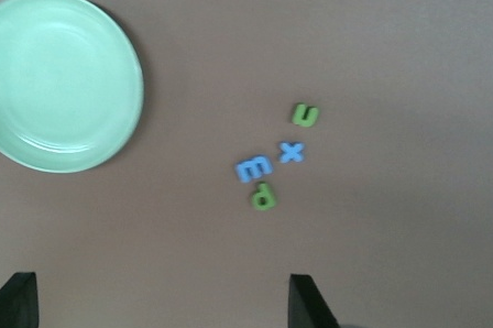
[request] teleop check: sideways distance from claw to the round pale green plate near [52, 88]? Roughly is fine.
[reply] Close to 6 inches to the left.
[request] Report the distance the round pale green plate lies ahead of the fingertips along the gripper's heading. Roughly is fine.
[reply] 13 inches.
[request] vertical offset of the round pale green plate from the tool axis in the gripper's frame? Roughly is fine.
[reply] Offset is 3 inches up.
